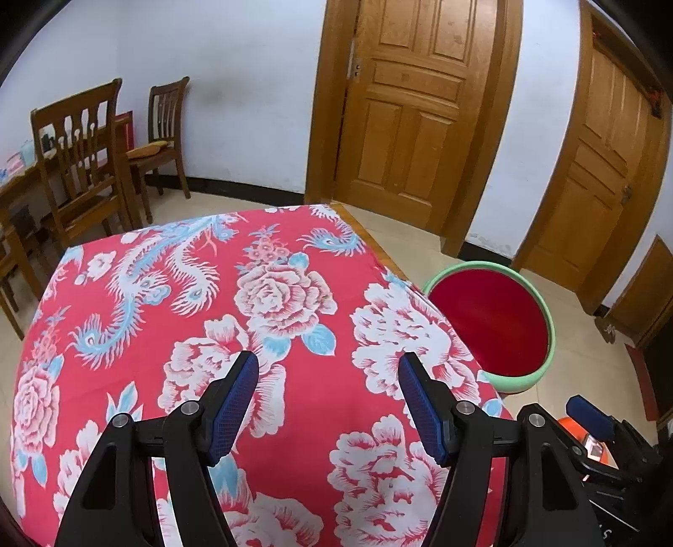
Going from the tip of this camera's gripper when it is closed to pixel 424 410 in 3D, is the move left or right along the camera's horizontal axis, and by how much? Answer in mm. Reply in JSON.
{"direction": "right", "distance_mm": 33}

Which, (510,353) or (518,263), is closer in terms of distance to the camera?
(510,353)

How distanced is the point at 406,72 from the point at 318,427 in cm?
165.1

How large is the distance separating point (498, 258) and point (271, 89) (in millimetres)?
1660

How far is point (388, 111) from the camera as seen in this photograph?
1.25 m

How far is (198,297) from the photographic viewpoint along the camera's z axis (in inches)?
10.79

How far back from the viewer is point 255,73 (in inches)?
41.94

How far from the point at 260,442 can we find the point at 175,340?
135 mm

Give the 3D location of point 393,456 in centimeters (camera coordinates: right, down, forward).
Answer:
(5.1, 13.5, 17.4)

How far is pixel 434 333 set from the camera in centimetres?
27.5

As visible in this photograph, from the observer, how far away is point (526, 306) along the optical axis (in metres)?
0.38

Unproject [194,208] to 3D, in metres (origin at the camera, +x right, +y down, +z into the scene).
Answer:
(-0.922, -0.542, 1.537)

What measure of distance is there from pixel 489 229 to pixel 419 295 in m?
1.27

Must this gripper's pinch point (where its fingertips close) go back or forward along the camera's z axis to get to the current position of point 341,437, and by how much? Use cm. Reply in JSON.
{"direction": "forward", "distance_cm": 5.4}

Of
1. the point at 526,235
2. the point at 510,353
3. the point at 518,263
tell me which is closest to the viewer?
the point at 510,353

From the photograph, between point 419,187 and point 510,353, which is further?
point 419,187

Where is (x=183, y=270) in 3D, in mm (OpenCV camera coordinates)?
(-194, -24, 303)

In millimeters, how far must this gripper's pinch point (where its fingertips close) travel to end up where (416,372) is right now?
48

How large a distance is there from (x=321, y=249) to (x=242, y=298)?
5.52 inches

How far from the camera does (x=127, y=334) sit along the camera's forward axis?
0.718ft

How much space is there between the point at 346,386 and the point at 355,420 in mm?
33

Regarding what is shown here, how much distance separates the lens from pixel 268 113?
48.49 inches

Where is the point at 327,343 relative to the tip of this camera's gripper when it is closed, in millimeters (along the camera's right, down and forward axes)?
(-3, 19, 122)

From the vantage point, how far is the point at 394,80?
3.626ft

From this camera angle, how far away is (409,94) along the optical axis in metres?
1.13

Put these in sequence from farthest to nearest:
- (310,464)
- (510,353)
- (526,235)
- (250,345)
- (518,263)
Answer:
(518,263) → (526,235) → (510,353) → (250,345) → (310,464)
